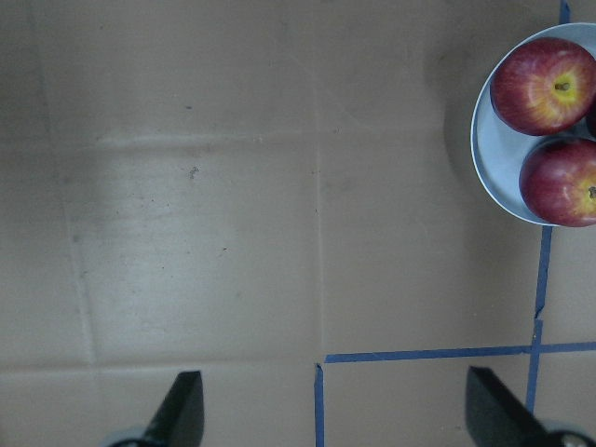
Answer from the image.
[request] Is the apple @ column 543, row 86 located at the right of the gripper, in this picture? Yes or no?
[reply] Yes.
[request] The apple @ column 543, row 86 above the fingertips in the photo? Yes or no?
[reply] Yes.
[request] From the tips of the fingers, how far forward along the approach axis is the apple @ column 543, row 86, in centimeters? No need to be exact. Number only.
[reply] 19
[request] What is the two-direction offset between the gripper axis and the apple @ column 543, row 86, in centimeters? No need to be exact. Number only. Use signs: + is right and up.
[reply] (17, 15)
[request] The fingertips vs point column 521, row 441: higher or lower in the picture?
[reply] Higher.
